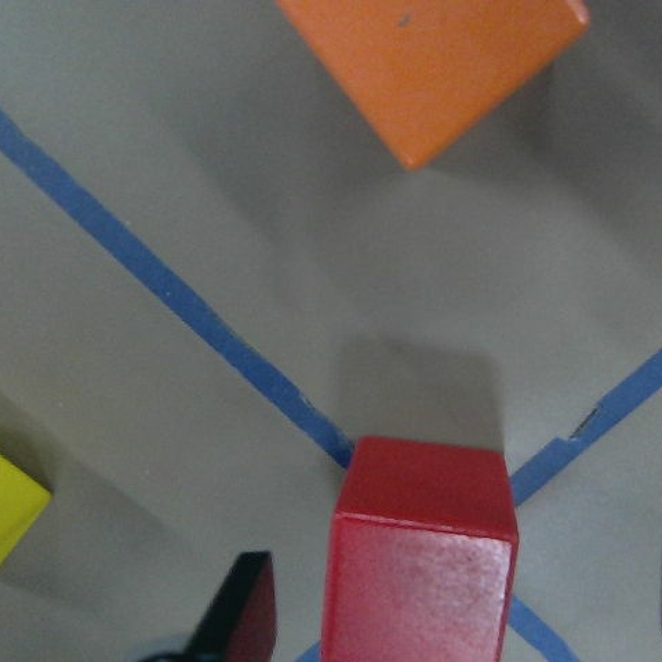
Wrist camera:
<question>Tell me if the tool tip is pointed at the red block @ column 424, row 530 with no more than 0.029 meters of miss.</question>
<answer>Yes</answer>
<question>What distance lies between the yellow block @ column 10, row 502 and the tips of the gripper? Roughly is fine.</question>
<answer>0.15 meters</answer>
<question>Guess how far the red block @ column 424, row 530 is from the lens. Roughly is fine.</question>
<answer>0.16 meters</answer>
